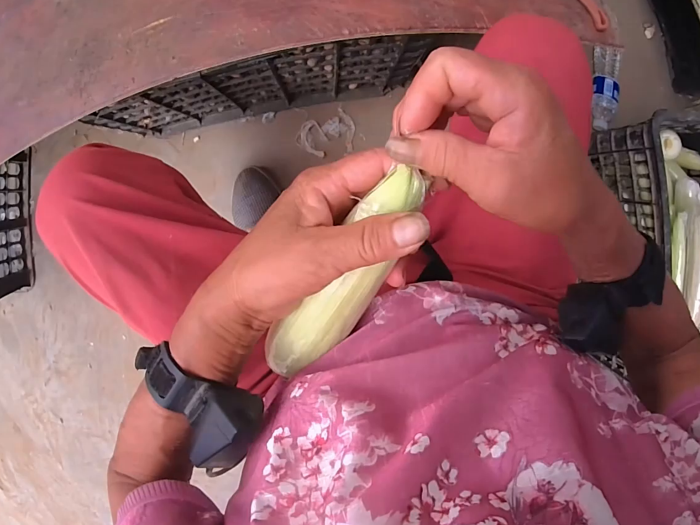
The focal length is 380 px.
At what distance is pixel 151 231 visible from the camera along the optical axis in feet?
0.923

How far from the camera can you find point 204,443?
0.681 ft

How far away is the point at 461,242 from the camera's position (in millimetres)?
366

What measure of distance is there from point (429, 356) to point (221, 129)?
1.829 feet

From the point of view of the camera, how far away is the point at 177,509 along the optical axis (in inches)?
7.48

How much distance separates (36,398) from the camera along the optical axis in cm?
68.5

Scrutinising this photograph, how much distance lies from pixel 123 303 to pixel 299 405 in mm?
186

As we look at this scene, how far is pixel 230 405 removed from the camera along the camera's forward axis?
203 mm

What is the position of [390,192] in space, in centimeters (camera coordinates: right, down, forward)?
(2.0, -3.5, 19.0)

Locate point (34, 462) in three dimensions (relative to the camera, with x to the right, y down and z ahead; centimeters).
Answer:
(-95.6, 55.4, 71.1)

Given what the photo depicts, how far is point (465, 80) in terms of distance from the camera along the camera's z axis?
0.142 m

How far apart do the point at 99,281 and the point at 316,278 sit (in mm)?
210

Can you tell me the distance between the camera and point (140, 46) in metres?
0.311

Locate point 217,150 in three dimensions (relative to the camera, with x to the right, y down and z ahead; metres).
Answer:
(-0.230, -0.198, 0.615)

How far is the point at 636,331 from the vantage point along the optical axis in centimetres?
21.8

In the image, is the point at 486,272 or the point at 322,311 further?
the point at 486,272

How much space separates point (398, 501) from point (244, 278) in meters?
0.131

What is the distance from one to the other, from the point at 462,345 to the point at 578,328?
0.075 m

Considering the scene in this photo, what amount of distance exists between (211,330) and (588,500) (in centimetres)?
21.4
